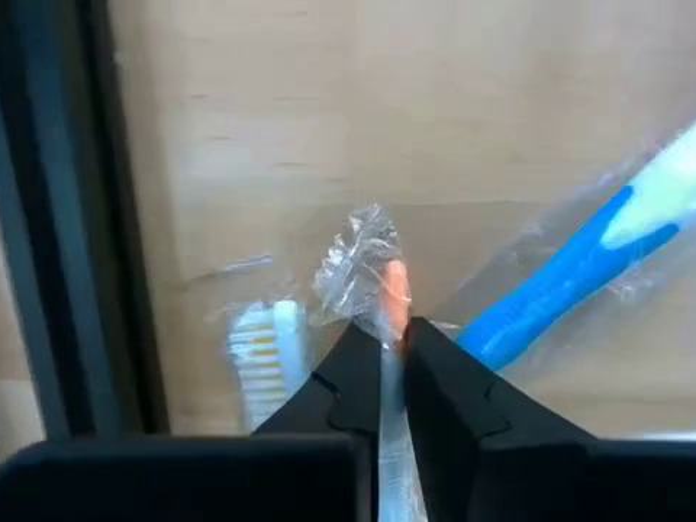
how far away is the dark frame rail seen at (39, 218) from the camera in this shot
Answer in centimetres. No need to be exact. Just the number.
10
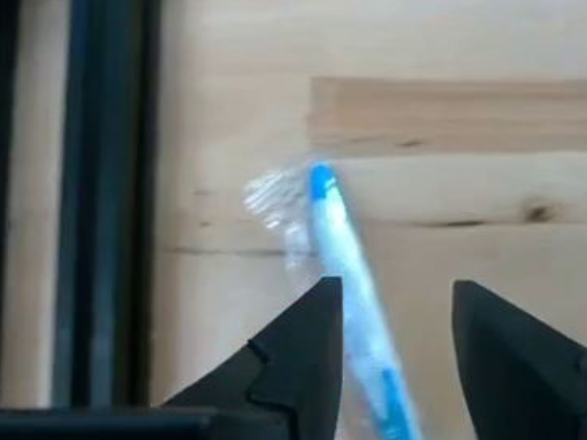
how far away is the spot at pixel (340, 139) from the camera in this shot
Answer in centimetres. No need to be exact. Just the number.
16
